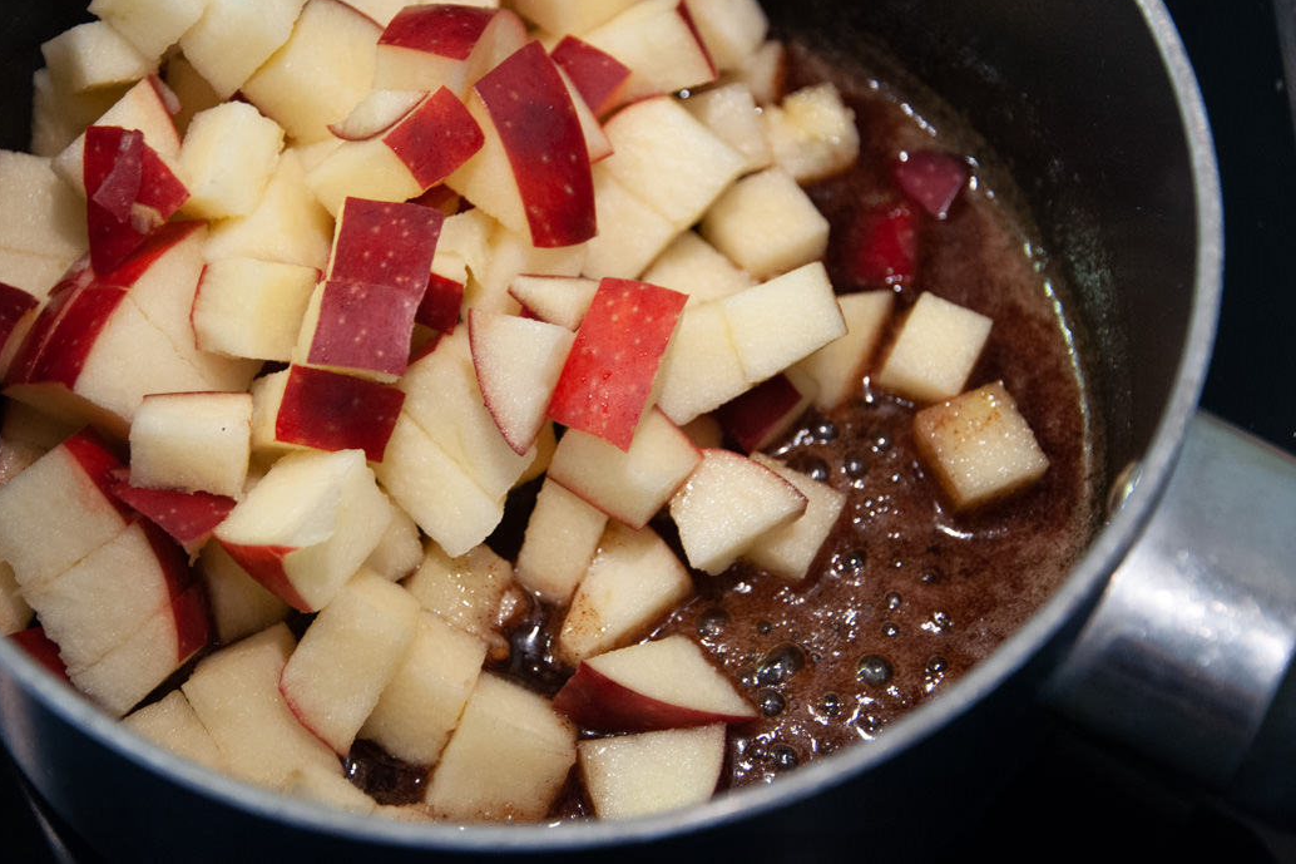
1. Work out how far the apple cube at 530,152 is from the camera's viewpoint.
233 millimetres.
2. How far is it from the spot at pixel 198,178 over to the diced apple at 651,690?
80 millimetres.
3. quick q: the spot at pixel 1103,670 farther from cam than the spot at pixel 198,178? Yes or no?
No.
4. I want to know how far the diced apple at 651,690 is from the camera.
223 millimetres.
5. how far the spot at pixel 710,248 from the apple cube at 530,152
33 millimetres.
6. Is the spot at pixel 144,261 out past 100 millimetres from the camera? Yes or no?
Yes.
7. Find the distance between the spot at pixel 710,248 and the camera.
253 millimetres.
